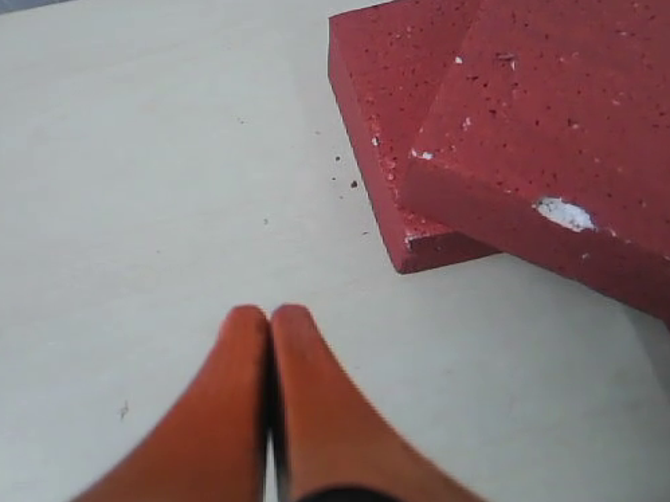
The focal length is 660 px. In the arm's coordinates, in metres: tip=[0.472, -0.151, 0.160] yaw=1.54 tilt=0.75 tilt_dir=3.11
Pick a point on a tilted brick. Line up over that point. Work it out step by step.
Tilted brick: pixel (586, 66)
Where the gripper would land: (265, 416)
Gap right in the picture ≈ 0.113 m
Gap up in the picture ≈ 0.112 m
Picture right, in the arm's axes = (cos(yaw), sin(yaw)) = (cos(1.54), sin(1.54)) = (0.031, 1.000)
Picture up, in the arm's axes = (-sin(yaw), cos(yaw)) = (-1.000, 0.031)
Move = gap right × picture right + gap up × picture up = 0.113 × (0.031, 1.000) + 0.112 × (-1.000, 0.031) = (-0.108, 0.116) m
Target = tip + move = (0.472, -0.151) + (-0.108, 0.116) = (0.364, -0.035) m
Length of the move = √((-0.108)² + 0.116²) = 0.158 m
Lined up to begin with (within 0.02 m)? 0.158 ≥ 0.02, so no
